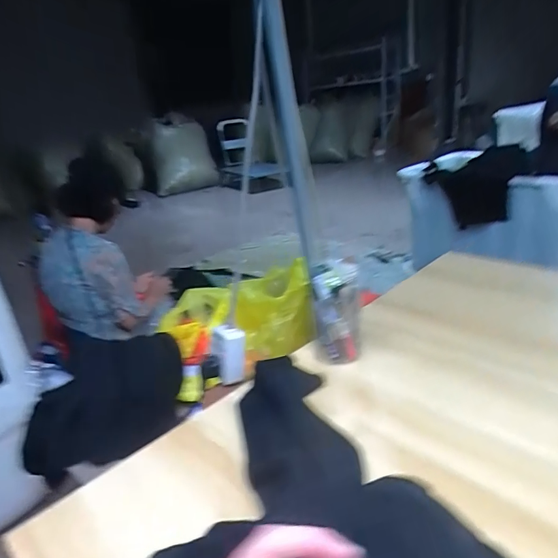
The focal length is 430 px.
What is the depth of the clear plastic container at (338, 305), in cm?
68.6
